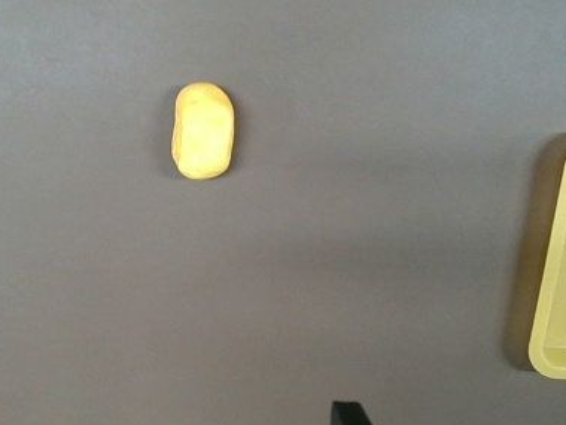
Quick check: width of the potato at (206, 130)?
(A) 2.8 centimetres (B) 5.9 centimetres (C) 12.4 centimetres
(B) 5.9 centimetres
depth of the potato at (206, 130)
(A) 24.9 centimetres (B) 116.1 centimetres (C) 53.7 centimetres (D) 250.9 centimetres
(C) 53.7 centimetres
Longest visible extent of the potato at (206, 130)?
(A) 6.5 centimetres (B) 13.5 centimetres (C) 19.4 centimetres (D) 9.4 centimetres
(D) 9.4 centimetres
